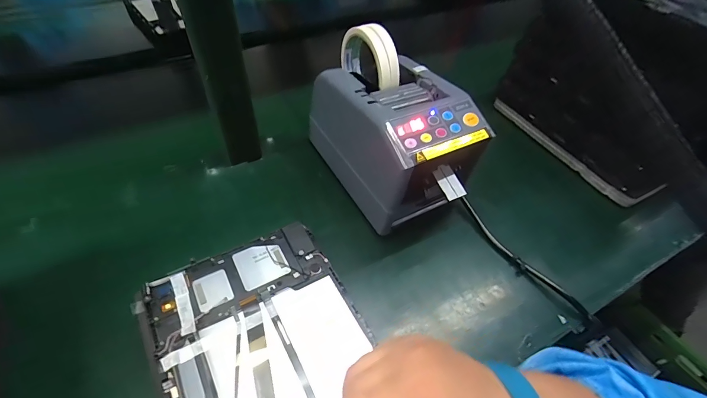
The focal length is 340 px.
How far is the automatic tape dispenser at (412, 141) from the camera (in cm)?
38.2
